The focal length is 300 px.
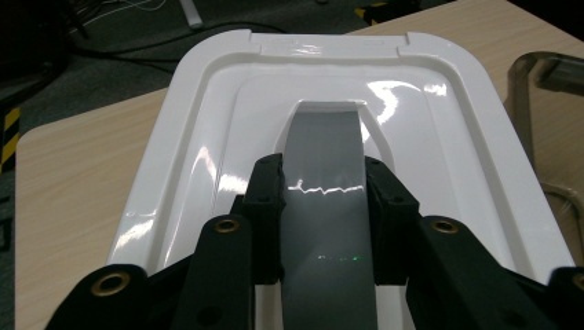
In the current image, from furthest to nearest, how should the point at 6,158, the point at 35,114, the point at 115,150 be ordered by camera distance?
the point at 35,114 → the point at 6,158 → the point at 115,150

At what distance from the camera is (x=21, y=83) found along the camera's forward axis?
1364 mm

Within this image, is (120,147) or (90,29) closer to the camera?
(120,147)

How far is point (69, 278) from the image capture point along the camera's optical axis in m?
0.262

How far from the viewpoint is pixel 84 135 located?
1.169 feet

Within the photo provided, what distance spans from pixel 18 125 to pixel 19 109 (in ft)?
0.313

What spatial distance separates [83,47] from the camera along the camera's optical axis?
59.95 inches

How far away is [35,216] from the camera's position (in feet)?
0.969

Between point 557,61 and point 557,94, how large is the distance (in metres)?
0.035

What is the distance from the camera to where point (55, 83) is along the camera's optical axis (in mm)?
1369

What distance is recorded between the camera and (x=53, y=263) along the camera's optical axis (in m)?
0.269

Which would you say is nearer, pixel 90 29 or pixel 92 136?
pixel 92 136

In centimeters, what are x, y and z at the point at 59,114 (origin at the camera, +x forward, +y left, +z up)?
(124.9, 97.9, 21.3)

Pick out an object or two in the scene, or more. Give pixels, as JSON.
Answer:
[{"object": "bin", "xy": [551, 124]}]

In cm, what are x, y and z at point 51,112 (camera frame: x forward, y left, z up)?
(126.1, 102.4, 22.7)

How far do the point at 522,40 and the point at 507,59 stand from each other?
0.226 ft

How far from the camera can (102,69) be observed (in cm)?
142.5

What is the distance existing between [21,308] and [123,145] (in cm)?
17.7
